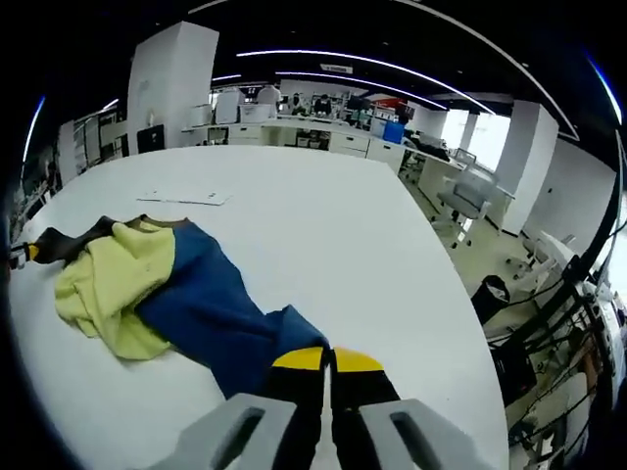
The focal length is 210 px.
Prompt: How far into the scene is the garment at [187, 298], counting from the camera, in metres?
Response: 0.178 m

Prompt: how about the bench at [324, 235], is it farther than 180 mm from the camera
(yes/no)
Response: Yes

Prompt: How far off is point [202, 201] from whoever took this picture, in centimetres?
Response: 36.5 cm

